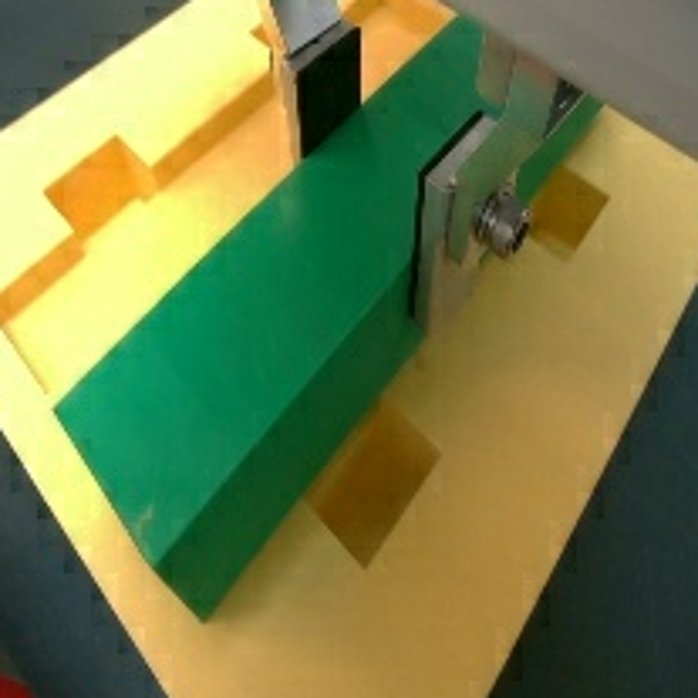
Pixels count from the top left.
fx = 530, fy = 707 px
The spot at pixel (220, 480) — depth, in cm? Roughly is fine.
10 cm.
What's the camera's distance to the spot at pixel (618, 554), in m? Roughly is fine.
0.19 m.
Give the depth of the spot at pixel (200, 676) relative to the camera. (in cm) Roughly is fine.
12 cm.
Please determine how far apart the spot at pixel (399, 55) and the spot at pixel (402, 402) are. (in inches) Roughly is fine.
6 in.
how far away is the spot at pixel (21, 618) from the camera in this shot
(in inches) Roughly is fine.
7 in.
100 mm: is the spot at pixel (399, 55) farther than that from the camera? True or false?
True.
